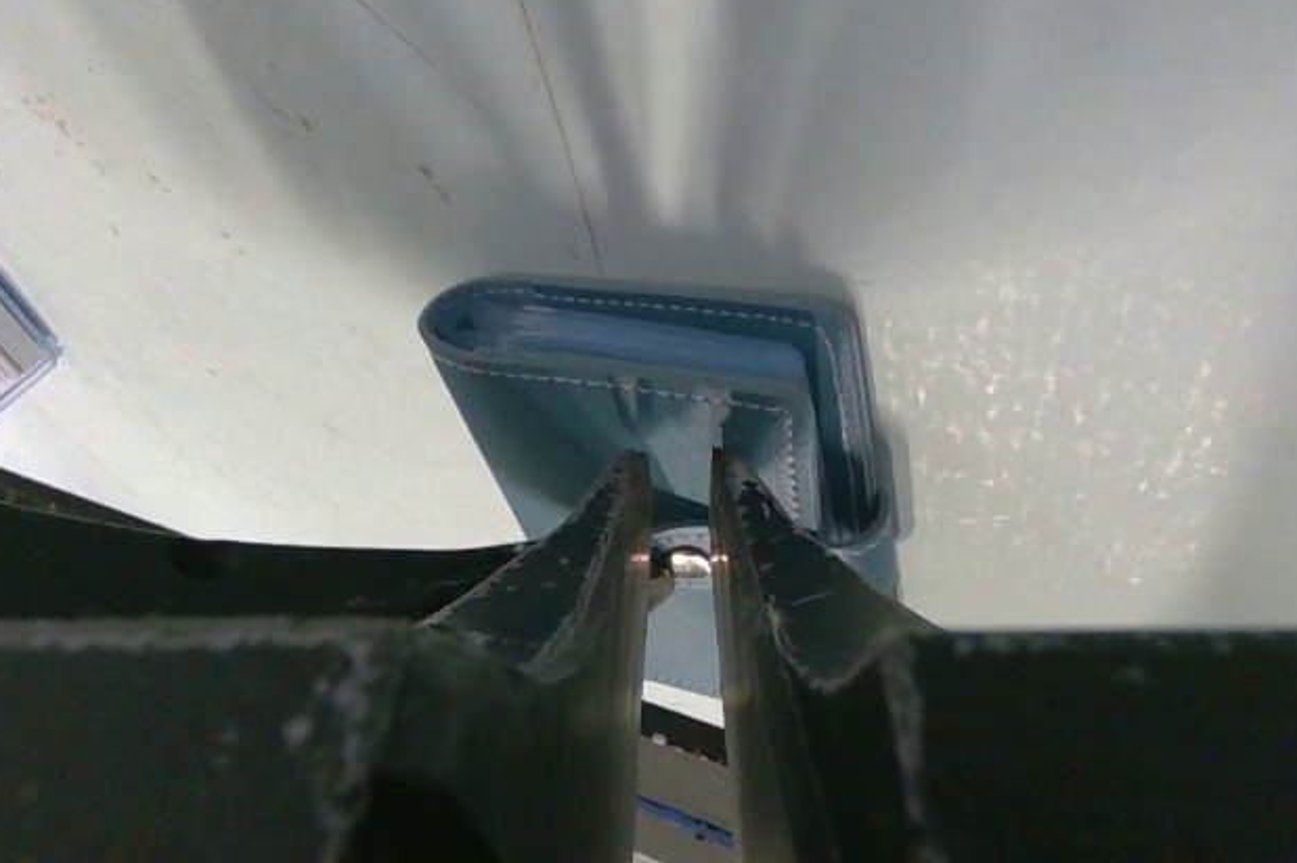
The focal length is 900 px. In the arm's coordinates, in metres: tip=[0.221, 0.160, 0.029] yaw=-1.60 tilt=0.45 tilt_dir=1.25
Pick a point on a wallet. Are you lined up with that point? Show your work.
Wallet: at (598, 369)
Going straight down, the gripper lands at: (693, 444)
Gap right in the image ≈ -0.017 m
Gap up in the image ≈ 0.011 m
Image right, in the arm's axes = (cos(yaw), sin(yaw)) = (cos(-1.60), sin(-1.60)) = (-0.029, -1.000)
Image up, in the arm's axes = (-sin(yaw), cos(yaw)) = (1.000, -0.029)
Move = gap right · image right + gap up · image up = -0.017 · (-0.029, -1.000) + 0.011 · (1.000, -0.029) = (0.011, 0.017) m
Target = tip + move = (0.221, 0.160) + (0.011, 0.017) = (0.232, 0.177) m
Distance to move = √(0.011² + 0.017²) = 0.02025 m
Lined up (within 0.02 m)? 0.02025 ≥ 0.02, so no
